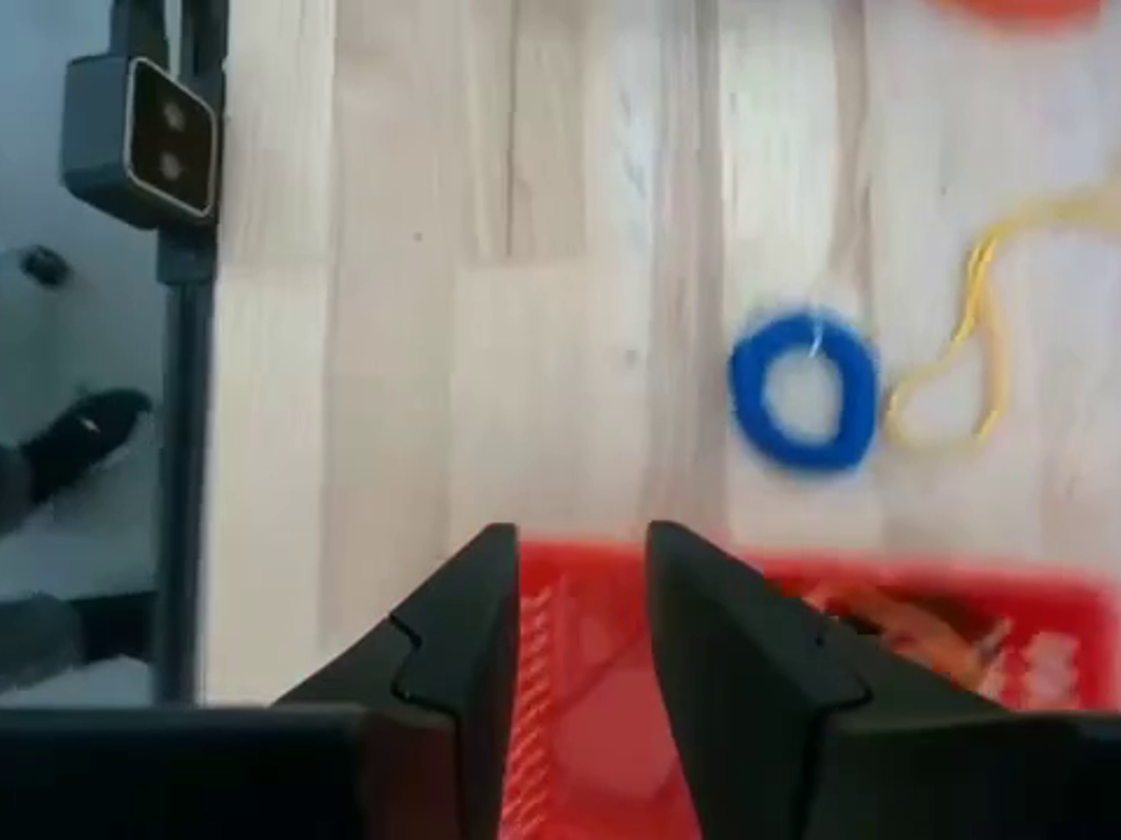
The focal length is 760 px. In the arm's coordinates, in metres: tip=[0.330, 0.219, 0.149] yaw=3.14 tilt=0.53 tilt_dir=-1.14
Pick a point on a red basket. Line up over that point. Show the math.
Red basket: pixel (615, 719)
Spot straight below the gripper: (644, 531)
Offset right in the image ≈ -0.011 m
Offset up in the image ≈ -0.061 m
Image right, in the arm's axes = (cos(yaw), sin(yaw)) = (cos(3.14), sin(3.14)) = (-1.000, 0.002)
Image up, in the arm's axes = (-sin(yaw), cos(yaw)) = (-0.002, -1.000)
Move = offset right × image right + offset up × image up = -0.011 × (-1.000, 0.002) + (-0.061) × (-0.002, -1.000) = (0.011, 0.061) m
New position = tip + move = (0.330, 0.219) + (0.011, 0.061) = (0.341, 0.280) m
Distance to move = √(0.011² + 0.061²) = 0.062 m
Already lined up (within 0.02 m)? 0.062 ≥ 0.02, so no
